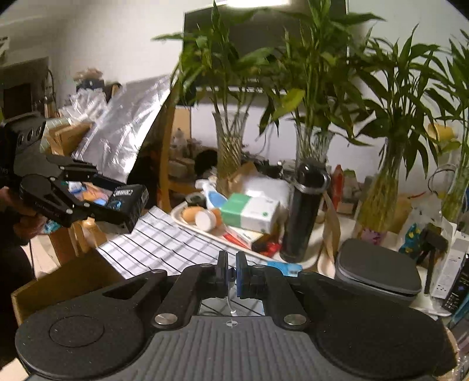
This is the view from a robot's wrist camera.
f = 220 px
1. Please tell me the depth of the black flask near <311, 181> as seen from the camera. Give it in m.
0.401
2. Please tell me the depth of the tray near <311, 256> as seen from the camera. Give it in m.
0.505
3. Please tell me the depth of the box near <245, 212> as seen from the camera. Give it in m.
0.532
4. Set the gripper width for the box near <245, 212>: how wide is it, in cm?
8.7
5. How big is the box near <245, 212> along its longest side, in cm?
14.1
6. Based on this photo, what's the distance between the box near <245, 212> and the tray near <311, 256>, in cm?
19.8
